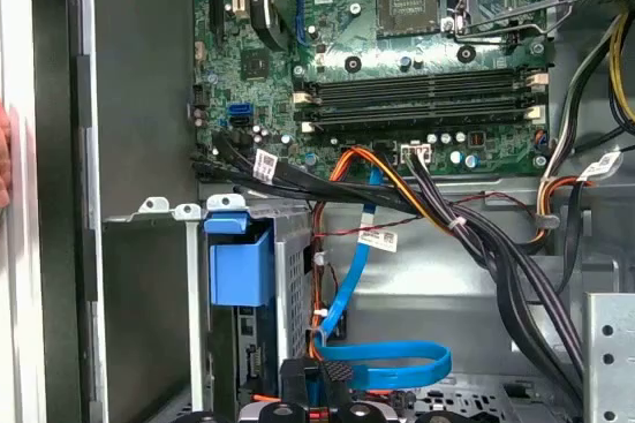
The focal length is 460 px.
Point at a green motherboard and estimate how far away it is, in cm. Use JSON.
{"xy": [375, 72], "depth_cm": 31.9}
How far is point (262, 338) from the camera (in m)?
0.20
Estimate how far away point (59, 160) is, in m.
0.20
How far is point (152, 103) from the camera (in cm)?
27.6
